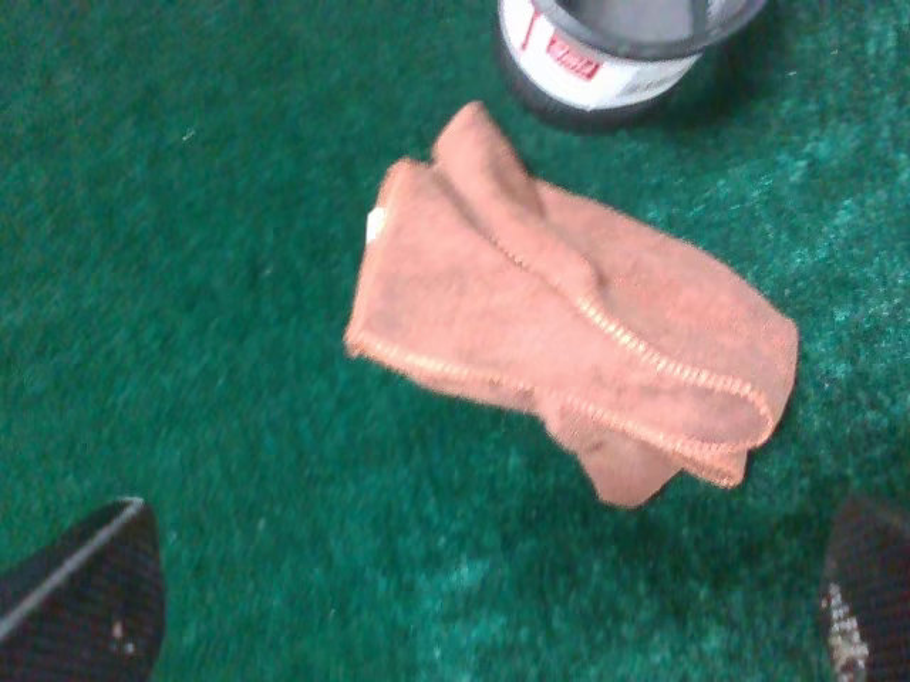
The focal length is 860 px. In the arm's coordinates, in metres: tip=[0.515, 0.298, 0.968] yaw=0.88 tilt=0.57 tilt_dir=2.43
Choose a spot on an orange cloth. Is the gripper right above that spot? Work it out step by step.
Orange cloth: pixel (569, 343)
Spot straight below the gripper: (463, 514)
Error right in the picture ≈ 0.038 m
Error up in the picture ≈ 0.061 m
Picture right, in the arm's axes = (cos(yaw), sin(yaw)) = (cos(0.88), sin(0.88)) = (0.637, 0.771)
Picture up, in the arm's axes = (-sin(yaw), cos(yaw)) = (-0.771, 0.637)
Move = error right × picture right + error up × picture up = 0.038 × (0.637, 0.771) + 0.061 × (-0.771, 0.637) = (-0.023, 0.068) m
Goal = tip + move = (0.515, 0.298) + (-0.023, 0.068) = (0.492, 0.366) m
Length of the move = √((-0.023)² + 0.068²) = 0.072 m
Lined up (within 0.02 m)? 0.072 ≥ 0.02, so no
